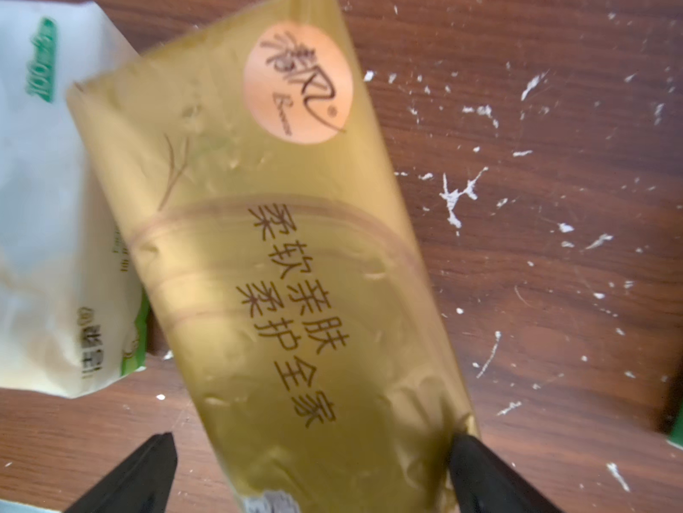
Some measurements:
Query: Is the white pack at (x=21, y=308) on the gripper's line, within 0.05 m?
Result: no
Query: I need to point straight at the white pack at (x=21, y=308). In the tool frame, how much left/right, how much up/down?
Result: Move the gripper 0.098 m left and 0.034 m up.
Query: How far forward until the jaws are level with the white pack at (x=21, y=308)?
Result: 0.022 m or so.
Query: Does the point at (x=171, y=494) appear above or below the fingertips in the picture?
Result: In the picture, the point at (x=171, y=494) is below the fingertips.
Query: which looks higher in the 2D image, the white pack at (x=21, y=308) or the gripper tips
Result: The white pack at (x=21, y=308) is higher in the 2D image.
